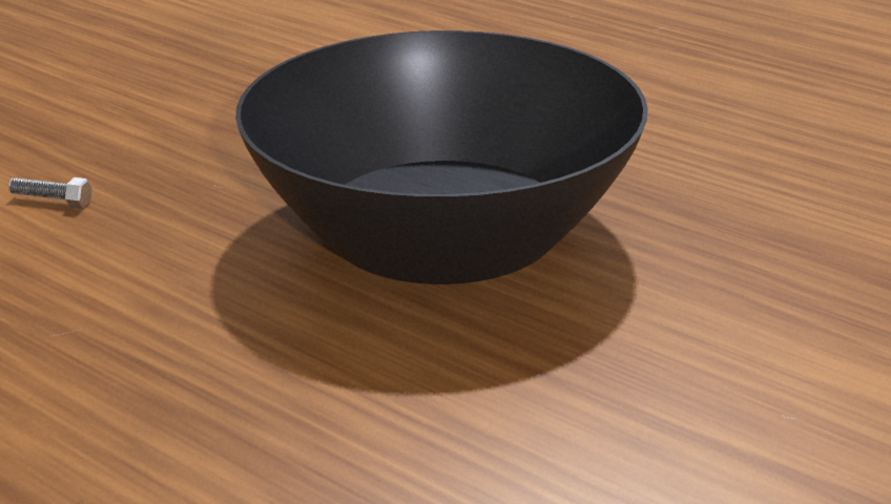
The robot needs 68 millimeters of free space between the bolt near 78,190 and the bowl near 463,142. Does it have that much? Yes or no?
No
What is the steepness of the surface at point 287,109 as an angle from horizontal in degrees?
62
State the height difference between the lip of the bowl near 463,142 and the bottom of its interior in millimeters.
28
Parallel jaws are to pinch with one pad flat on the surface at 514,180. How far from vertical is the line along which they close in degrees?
0
